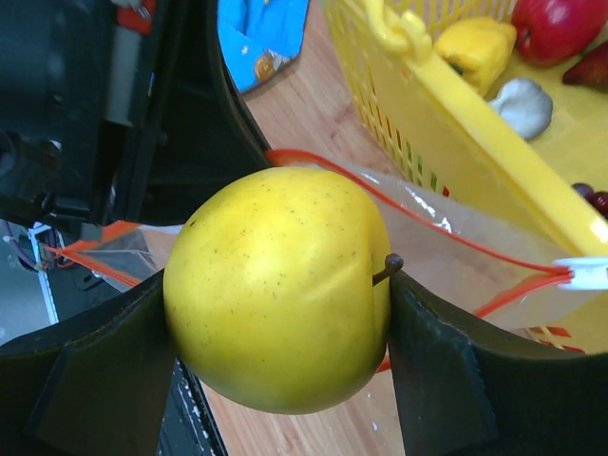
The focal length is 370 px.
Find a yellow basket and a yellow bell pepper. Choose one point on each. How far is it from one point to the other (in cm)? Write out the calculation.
Yellow basket: at (412, 108), depth ≈ 23.1 cm
Yellow bell pepper: at (476, 45), depth ≈ 34.5 cm
Difference in the image plane ≈ 13.6 cm
Depth difference = 34.5 - 23.1 = 11.4 cm
Straight-line distance = sqrt(difference in the image plane^2 + depth difference^2) = sqrt(13.6^2 + 11.4^2) = 17.7 cm
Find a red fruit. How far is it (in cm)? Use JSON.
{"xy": [556, 28], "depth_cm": 34.6}
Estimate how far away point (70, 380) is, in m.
0.07
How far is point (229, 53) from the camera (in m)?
0.46
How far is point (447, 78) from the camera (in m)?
0.16
